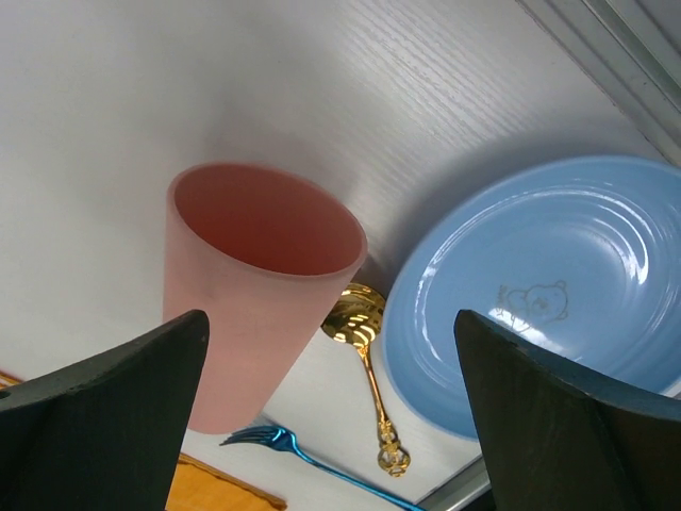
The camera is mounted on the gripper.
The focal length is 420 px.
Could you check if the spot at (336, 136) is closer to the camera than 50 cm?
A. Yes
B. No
A
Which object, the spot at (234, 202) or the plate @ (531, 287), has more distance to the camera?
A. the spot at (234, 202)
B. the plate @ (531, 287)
B
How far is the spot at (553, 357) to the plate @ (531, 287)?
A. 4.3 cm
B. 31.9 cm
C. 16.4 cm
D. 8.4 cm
C
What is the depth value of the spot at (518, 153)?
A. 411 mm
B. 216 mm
B
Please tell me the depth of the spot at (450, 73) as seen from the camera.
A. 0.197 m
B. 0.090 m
A
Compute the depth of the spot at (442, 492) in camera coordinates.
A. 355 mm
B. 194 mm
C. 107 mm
A
